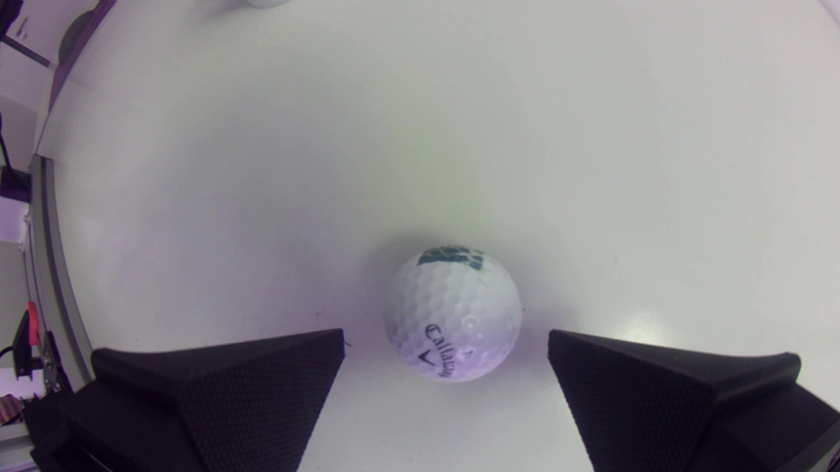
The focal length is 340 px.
> the golf ball at 453,312 how wide
Answer in cm.
4.1 centimetres
> What's the z-distance of the golf ball at 453,312 from the camera in cm?
8.8 centimetres
> Tell me the distance between the table at 581,148 and the golf ball at 453,312. Answer in cm.
9.0 centimetres
